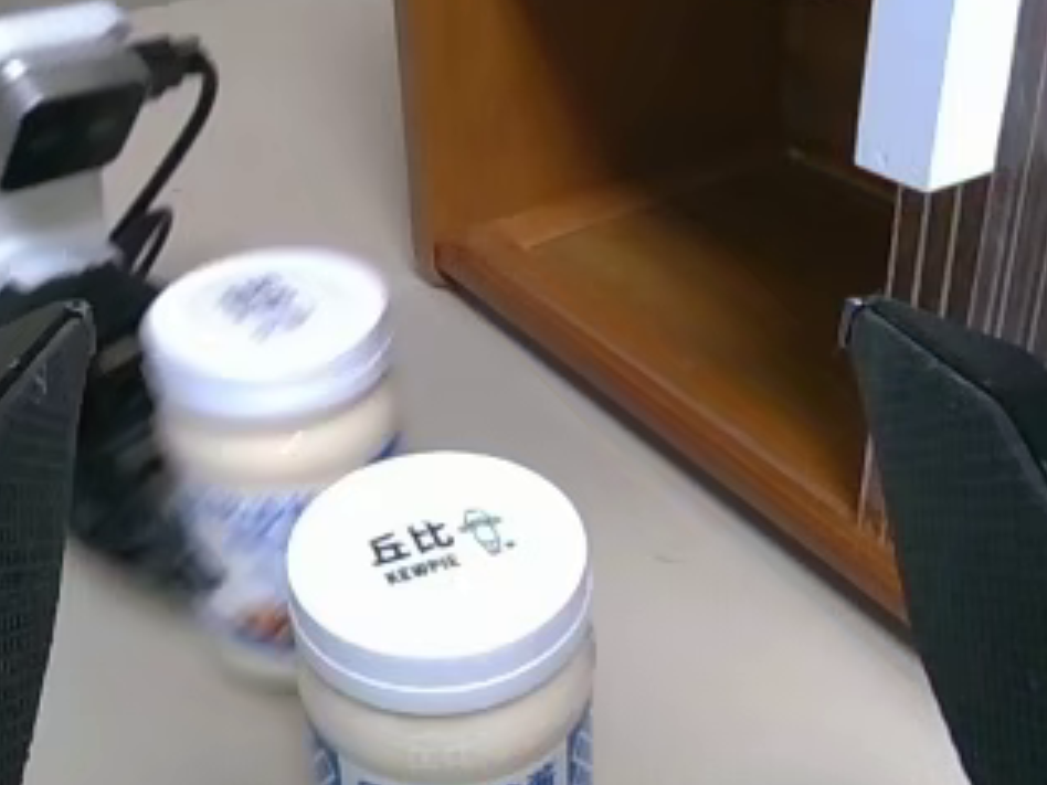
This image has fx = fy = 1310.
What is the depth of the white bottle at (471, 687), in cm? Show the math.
Physical size ≈ 5.2 cm
Endpoints: (299, 687), (591, 687)
Size in the image = 591 - 299 = 292 px
Depth = focal length * physical size / size in the image = 1310 * 5.2 / 292 = 23.3 cm
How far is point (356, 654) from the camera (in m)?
0.22
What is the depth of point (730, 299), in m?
0.43
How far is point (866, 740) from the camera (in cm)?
29.9
